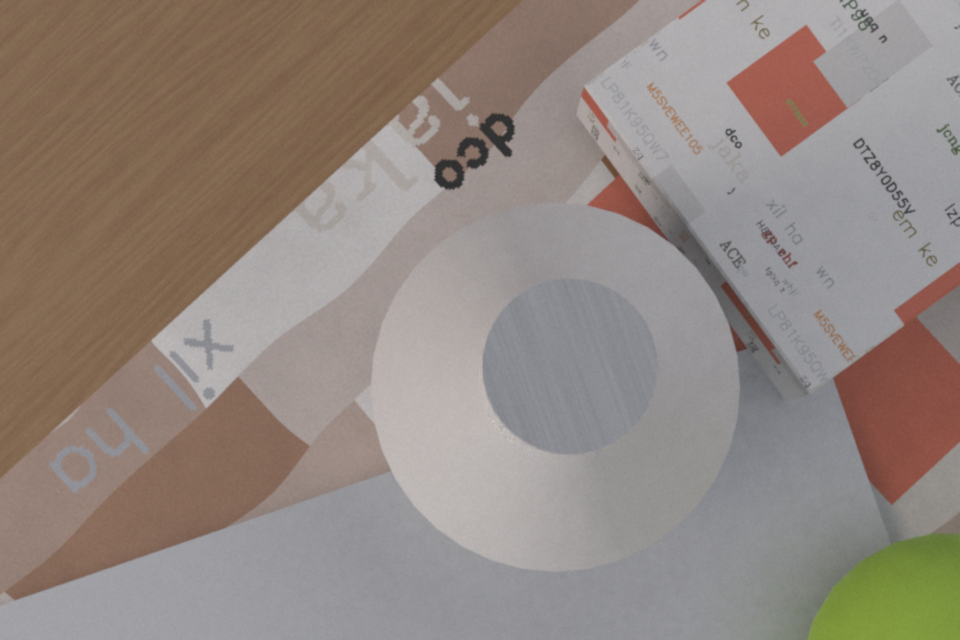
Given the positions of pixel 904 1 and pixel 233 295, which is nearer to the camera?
pixel 904 1

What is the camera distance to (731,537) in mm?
857

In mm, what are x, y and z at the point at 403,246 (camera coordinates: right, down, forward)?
(-20, -19, 863)

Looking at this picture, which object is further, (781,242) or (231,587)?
(231,587)

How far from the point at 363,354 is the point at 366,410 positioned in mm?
15

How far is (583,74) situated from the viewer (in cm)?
86.6

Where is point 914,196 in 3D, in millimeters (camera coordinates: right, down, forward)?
(106, -30, 797)

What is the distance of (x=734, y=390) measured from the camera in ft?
2.20

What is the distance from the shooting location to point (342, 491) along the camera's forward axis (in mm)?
858

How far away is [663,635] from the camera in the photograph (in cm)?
85.6

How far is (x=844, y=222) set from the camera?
79.7cm

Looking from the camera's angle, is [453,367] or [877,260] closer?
[453,367]

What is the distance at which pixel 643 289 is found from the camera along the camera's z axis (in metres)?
0.64

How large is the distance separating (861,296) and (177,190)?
984 mm

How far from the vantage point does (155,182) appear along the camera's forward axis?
174.5 centimetres

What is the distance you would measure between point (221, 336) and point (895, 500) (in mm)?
183

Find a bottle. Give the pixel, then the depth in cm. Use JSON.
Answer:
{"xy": [555, 387], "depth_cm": 55.8}

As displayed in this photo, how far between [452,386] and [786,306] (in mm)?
182
